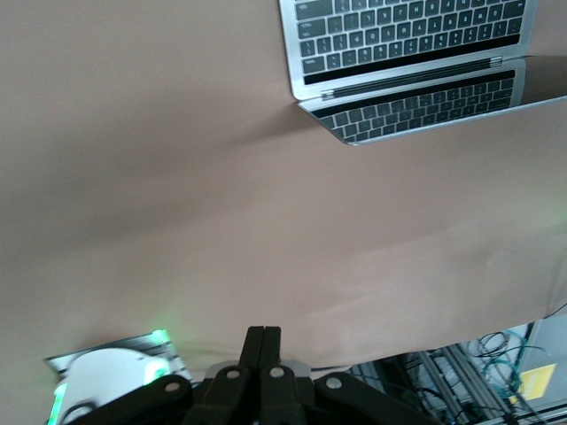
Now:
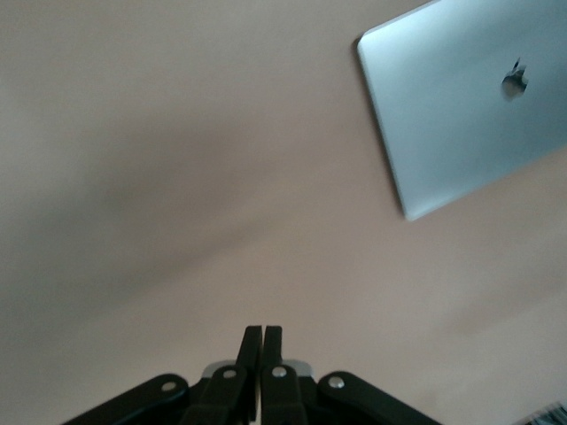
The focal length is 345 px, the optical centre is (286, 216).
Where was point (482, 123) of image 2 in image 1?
[386, 18]
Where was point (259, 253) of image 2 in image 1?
[138, 94]
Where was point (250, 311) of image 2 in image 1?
[123, 158]
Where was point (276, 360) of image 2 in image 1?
on the gripper
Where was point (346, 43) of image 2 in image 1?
out of view
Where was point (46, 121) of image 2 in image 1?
out of view
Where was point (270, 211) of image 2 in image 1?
[153, 47]
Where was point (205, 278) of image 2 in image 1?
[76, 104]
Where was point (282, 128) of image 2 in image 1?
out of view
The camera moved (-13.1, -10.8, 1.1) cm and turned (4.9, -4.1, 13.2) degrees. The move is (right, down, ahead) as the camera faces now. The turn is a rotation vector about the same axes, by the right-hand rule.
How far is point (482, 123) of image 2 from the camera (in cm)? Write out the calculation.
In image 1: (386, 18)
Lens distortion: small
Corrected for the turn = (386, 18) rotated by (-4.9, 4.1, -13.2) degrees = (364, 33)
Disparity in x = 364 − 482 = -118 px
Pixels from centre = 364 − 286 = 78 px
Depth = (focal length × move right − pixels from centre × move ahead) ÷ disparity = (345 × (-13.1) − 78 × 1.1) ÷ (-118) = (-4519.5 − 85.8) ÷ (-118) = -4605.3 ÷ (-118) = 39.0 cm
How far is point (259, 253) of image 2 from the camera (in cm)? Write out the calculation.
In image 1: (138, 94)
Lens distortion: small
Corrected for the turn = (138, 94) rotated by (-4.9, 4.1, -13.2) degrees = (150, 161)
Disparity in x = 150 − 259 = -109 px
Pixels from centre = 150 − 286 = -136 px
Depth = (focal length × move right − pixels from centre × move ahead) ÷ disparity = (345 × (-13.1) − (-136) × 1.1) ÷ (-109) = (-4519.5 − (-149.6)) ÷ (-109) = -4369.9 ÷ (-109) = 40.1 cm
